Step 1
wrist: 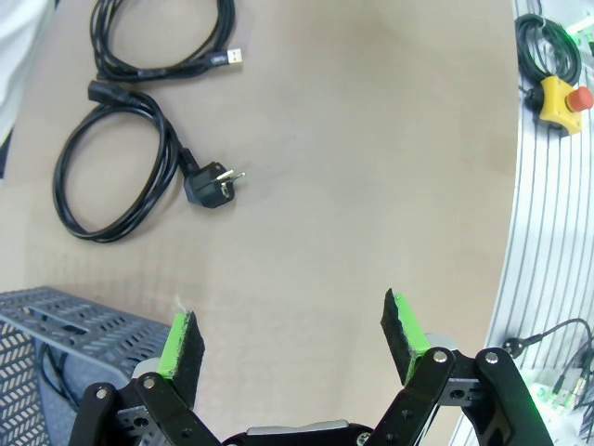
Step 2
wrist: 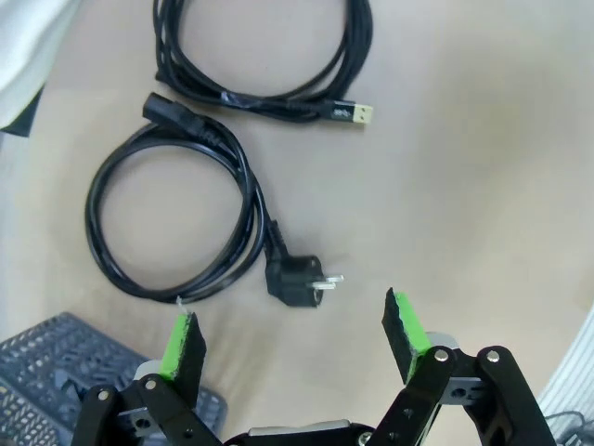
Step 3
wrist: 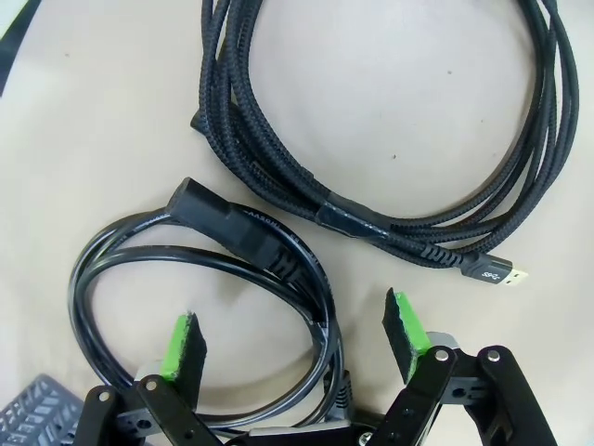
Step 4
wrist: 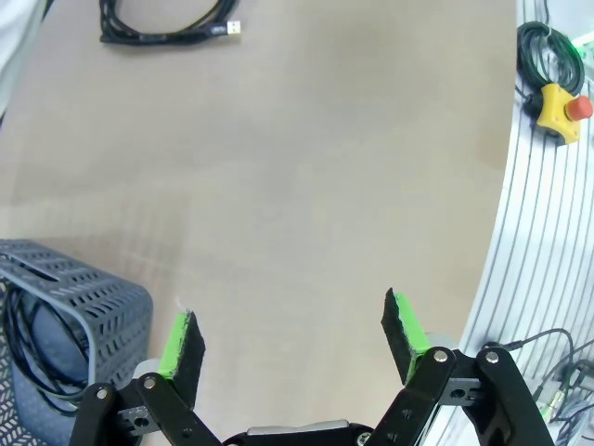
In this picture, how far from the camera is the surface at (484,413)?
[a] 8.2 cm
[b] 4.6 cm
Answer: a
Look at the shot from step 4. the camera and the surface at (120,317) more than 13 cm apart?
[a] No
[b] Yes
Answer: b
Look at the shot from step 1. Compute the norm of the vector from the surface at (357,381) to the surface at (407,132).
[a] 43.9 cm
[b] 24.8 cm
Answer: b
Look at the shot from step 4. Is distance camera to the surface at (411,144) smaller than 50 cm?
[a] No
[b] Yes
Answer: b
